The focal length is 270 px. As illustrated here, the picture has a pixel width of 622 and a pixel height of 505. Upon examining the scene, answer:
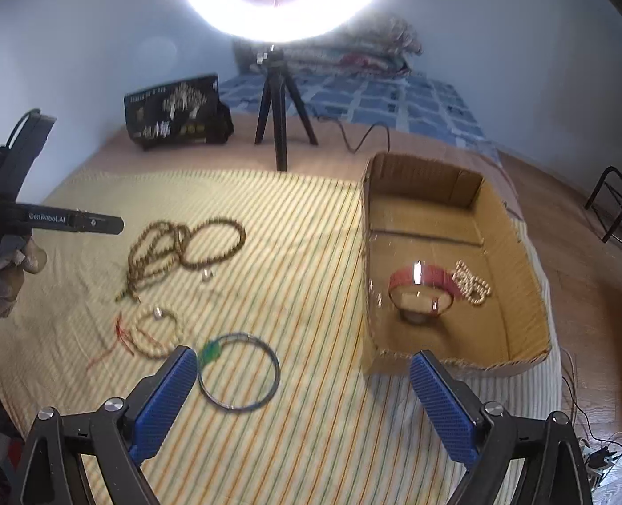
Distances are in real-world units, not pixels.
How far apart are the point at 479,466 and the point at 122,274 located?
14.05 inches

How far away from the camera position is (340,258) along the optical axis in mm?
292

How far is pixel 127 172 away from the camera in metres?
0.439

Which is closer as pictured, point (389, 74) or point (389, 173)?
point (389, 173)

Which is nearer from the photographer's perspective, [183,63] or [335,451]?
[335,451]

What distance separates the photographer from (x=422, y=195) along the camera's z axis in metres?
0.354

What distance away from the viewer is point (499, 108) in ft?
3.836

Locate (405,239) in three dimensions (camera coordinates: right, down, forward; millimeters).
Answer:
(109, -15, 304)

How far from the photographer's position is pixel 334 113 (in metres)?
0.637

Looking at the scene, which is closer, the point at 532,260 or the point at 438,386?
the point at 438,386

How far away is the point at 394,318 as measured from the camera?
0.780 feet

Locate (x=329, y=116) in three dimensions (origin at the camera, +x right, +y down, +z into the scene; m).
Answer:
(0.049, -0.337, 0.618)

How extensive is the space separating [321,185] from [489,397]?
1.095 ft

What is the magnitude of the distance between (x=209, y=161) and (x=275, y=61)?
209 mm

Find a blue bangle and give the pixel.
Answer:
(239, 373)

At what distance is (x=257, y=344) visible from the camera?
0.227 meters

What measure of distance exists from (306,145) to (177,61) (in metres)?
0.683

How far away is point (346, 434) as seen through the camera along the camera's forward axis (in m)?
0.176
